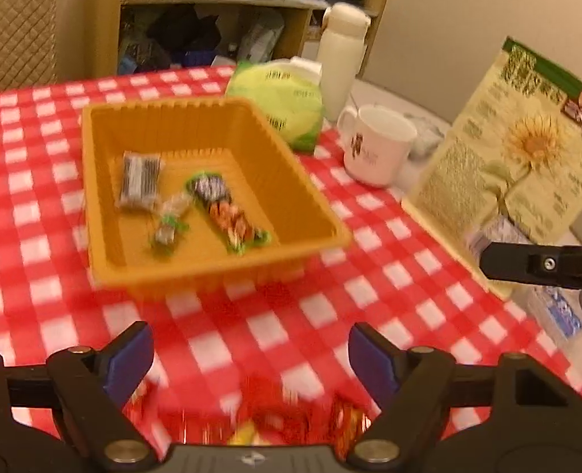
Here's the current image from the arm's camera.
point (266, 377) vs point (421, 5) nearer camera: point (266, 377)
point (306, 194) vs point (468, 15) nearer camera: point (306, 194)
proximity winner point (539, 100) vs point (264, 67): point (539, 100)
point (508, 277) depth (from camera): 197 mm
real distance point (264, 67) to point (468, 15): 885 mm
